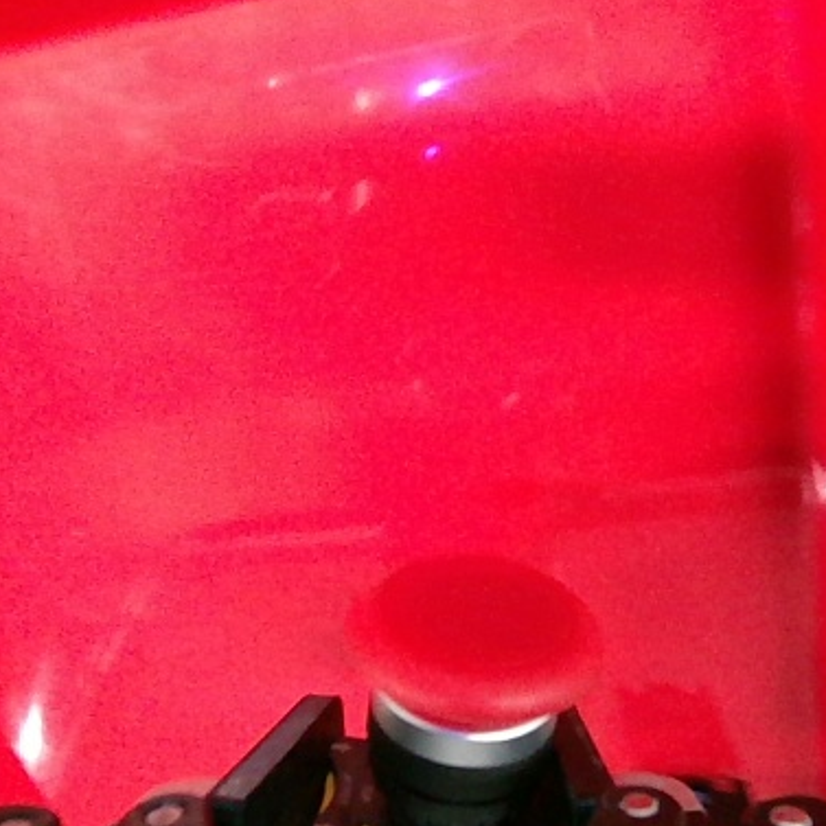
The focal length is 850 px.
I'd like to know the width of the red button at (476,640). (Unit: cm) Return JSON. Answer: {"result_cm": 3.9}
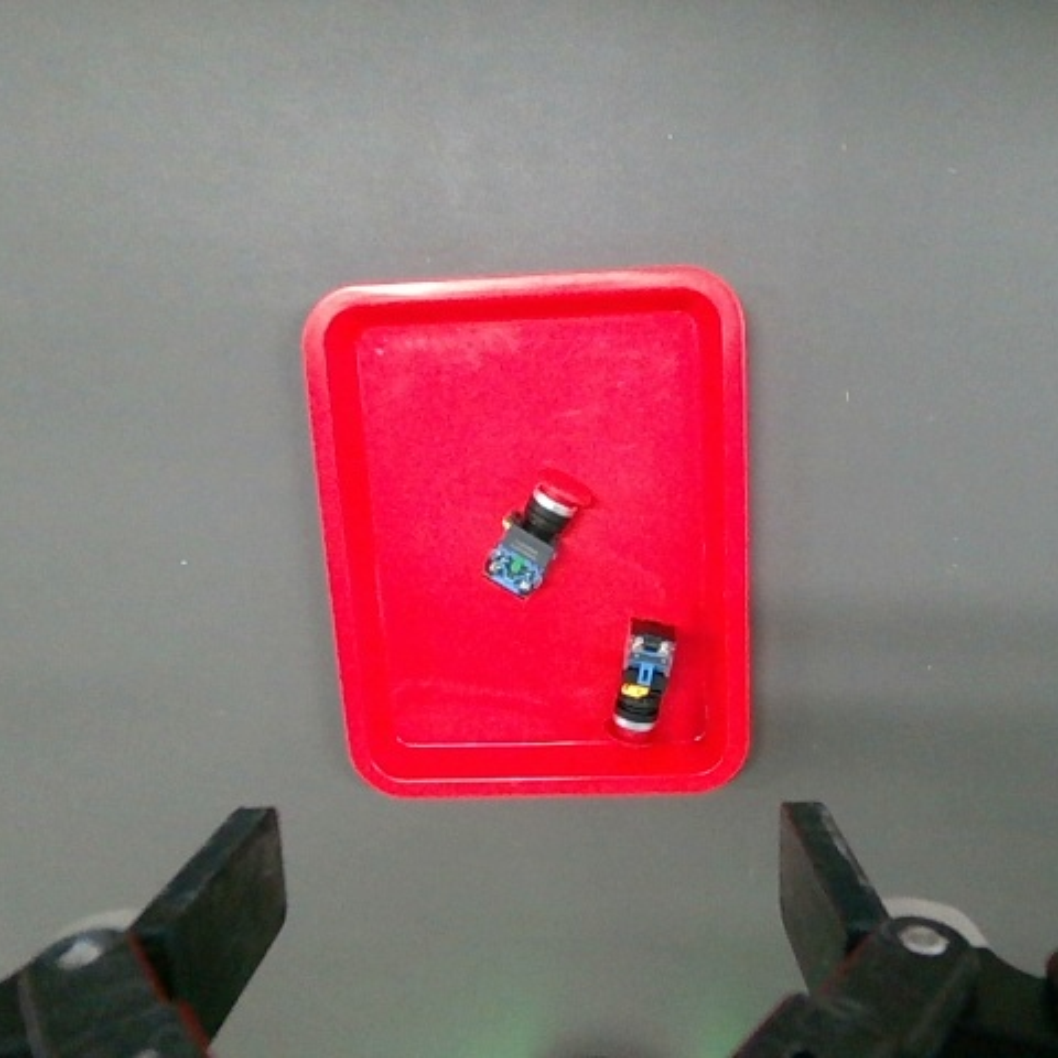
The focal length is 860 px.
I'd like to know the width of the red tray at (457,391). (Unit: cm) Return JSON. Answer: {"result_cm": 26.9}
